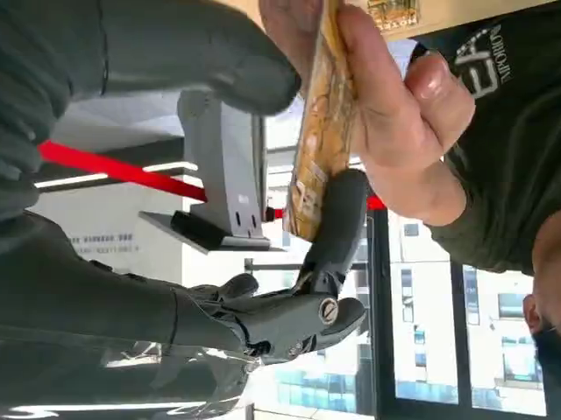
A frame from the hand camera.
(1) Less than 60 inches from the camera: is that where pixel (560, 47) is? (yes/no)
Solution: Yes
(2) From the camera, how far is pixel (550, 96) (inches)?
Solution: About 26.3 inches
(3) Kindly provide the distance between pixel (386, 260) and pixel (500, 164). Answer in inches.
Solution: About 116.8 inches
